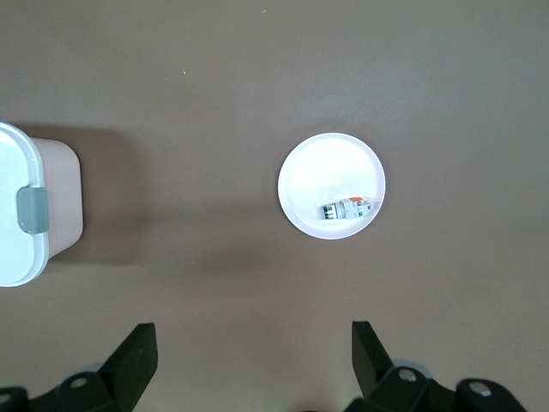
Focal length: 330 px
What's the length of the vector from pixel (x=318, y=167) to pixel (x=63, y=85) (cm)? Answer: 47.2 cm.
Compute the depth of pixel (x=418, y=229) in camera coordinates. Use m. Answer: 0.598 m.
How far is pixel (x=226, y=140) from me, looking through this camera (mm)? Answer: 585 mm.
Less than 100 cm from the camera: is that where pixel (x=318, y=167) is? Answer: Yes.
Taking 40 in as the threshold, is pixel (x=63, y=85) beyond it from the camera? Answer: No.
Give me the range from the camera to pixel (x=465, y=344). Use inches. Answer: 24.9 in.
